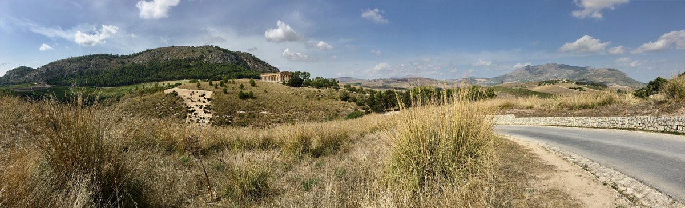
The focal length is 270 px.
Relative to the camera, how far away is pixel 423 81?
4.60 metres

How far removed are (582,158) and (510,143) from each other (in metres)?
2.10

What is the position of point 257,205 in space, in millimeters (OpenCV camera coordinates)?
(-1142, 1365, 3609)

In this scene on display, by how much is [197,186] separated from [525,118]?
17.8 metres

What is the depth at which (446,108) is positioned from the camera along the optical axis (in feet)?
12.7

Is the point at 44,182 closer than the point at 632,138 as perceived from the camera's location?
Yes

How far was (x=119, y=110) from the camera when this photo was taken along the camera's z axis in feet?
14.0

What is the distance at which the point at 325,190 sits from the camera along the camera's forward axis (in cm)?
371

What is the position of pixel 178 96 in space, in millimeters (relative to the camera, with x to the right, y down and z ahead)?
(-40749, -1778, 66750)

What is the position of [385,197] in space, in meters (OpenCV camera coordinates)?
(0.43, 0.93, 2.68)

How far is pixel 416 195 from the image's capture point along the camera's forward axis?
11.0 feet

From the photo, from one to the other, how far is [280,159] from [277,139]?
197 centimetres

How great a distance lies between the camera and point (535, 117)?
50.4 ft

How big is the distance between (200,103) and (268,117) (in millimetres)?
17832

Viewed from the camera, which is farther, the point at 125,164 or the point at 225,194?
the point at 225,194

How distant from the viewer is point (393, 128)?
13.9ft

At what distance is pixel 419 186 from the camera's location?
3.48 m

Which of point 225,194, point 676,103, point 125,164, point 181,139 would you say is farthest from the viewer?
point 676,103

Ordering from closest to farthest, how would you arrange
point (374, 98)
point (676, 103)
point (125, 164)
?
point (125, 164) < point (676, 103) < point (374, 98)

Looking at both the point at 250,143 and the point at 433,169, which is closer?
the point at 433,169

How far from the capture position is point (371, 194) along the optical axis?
343cm

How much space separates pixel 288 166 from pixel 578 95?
719 inches

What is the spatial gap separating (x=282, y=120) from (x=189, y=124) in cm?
4870
